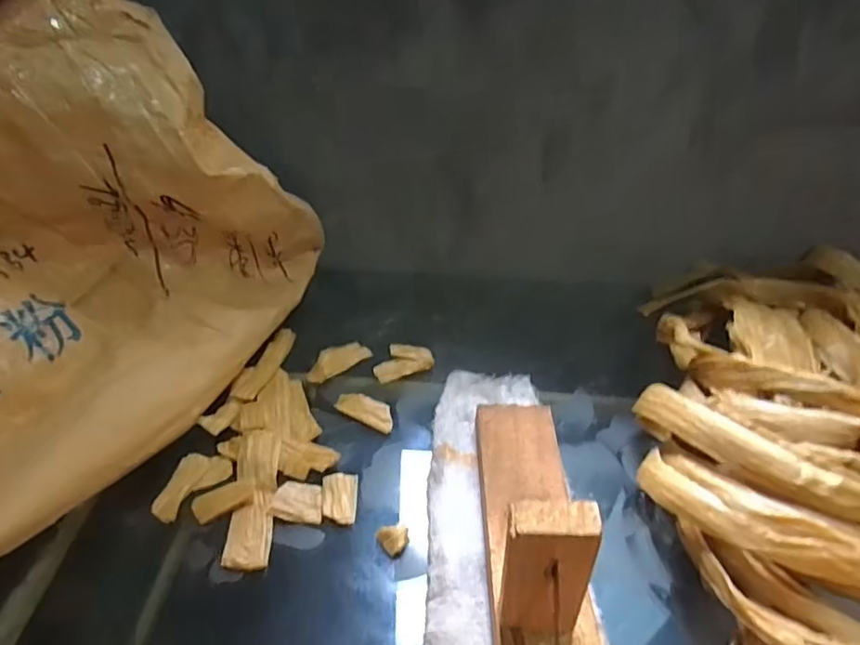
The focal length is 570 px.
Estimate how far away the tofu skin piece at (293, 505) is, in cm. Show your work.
Endpoints: (270, 502), (321, 502)
Real size ≈ 3.6 cm
Size in pixels = 321 - 270 = 51 px
Depth = focal length * real size / size in pixels = 570 * 3.6 / 51 = 40.2 cm
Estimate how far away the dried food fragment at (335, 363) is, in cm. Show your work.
Endpoints: (306, 379), (368, 348)
Real size ≈ 6.3 cm
Size in pixels = sqrt((368 - 306)^2 + (379 - 348)^2) = 69 px
Depth = focal length * real size / size in pixels = 570 * 6.3 / 69 = 52.0 cm
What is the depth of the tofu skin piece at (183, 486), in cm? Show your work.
Endpoints: (153, 515), (226, 458)
Real size ≈ 6.7 cm
Size in pixels = sqrt((226 - 153)^2 + (515 - 458)^2) = 93 px
Depth = focal length * real size / size in pixels = 570 * 6.7 / 93 = 41.1 cm
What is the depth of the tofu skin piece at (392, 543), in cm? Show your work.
Endpoints: (393, 524), (393, 558)
Real size ≈ 2.3 cm
Size in pixels = 558 - 524 = 34 px
Depth = focal length * real size / size in pixels = 570 * 2.3 / 34 = 38.6 cm
